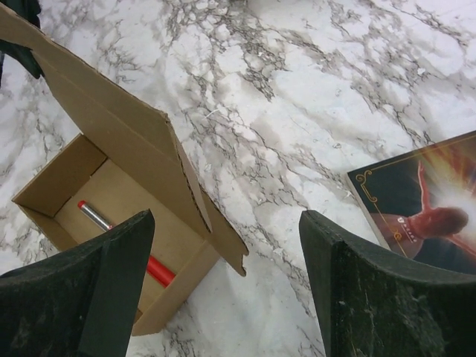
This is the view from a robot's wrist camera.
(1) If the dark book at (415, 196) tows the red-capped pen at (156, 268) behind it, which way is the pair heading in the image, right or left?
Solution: Right.
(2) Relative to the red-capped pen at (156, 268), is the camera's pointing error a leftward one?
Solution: No.
